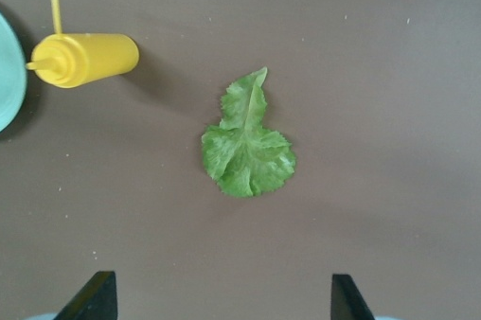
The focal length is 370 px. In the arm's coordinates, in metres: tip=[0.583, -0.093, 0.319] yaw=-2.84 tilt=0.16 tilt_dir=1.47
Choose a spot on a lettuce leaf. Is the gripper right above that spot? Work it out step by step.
Lettuce leaf: at (246, 140)
Going straight down, the gripper lands at: (255, 131)
Gap right in the picture ≈ -0.011 m
Gap up in the picture ≈ -0.012 m
Picture right, in the arm's axes = (cos(yaw), sin(yaw)) = (cos(-2.84), sin(-2.84)) = (-0.955, -0.297)
Picture up, in the arm's axes = (-sin(yaw), cos(yaw)) = (0.297, -0.955)
Move = gap right × picture right + gap up × picture up = -0.011 × (-0.955, -0.297) + (-0.012) × (0.297, -0.955) = (0.007, 0.015) m
Goal = tip + move = (0.583, -0.093) + (0.007, 0.015) = (0.590, -0.078) m
Length of the move = √(0.007² + 0.015²) = 0.017 m
Lined up (within 0.02 m)? 0.017 < 0.02, so yes
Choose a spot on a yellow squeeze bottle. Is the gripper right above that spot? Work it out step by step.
Yellow squeeze bottle: at (87, 58)
Going straight down, the gripper lands at: (255, 131)
Gap right in the picture ≈ -0.148 m
Gap up in the picture ≈ 0.094 m
Picture right, in the arm's axes = (cos(yaw), sin(yaw)) = (cos(-2.84), sin(-2.84)) = (-0.955, -0.297)
Picture up, in the arm's axes = (-sin(yaw), cos(yaw)) = (0.297, -0.955)
Move = gap right × picture right + gap up × picture up = -0.148 × (-0.955, -0.297) + 0.094 × (0.297, -0.955) = (0.169, -0.046) m
Goal = tip + move = (0.583, -0.093) + (0.169, -0.046) = (0.752, -0.139) m
Length of the move = √(0.169² + (-0.046)²) = 0.175 m
Lined up (within 0.02 m)? 0.175 ≥ 0.02, so no
